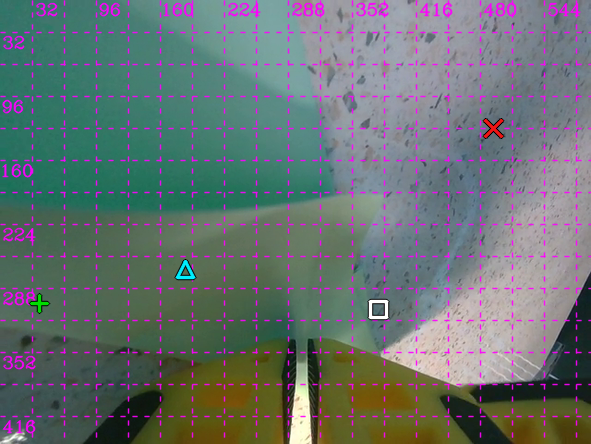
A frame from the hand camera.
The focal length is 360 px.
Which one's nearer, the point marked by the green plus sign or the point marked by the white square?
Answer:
The point marked by the green plus sign
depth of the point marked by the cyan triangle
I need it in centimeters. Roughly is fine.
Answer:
6 cm
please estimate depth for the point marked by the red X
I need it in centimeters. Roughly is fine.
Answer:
12 cm
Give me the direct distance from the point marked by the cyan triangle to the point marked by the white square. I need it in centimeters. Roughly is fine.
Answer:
8 cm
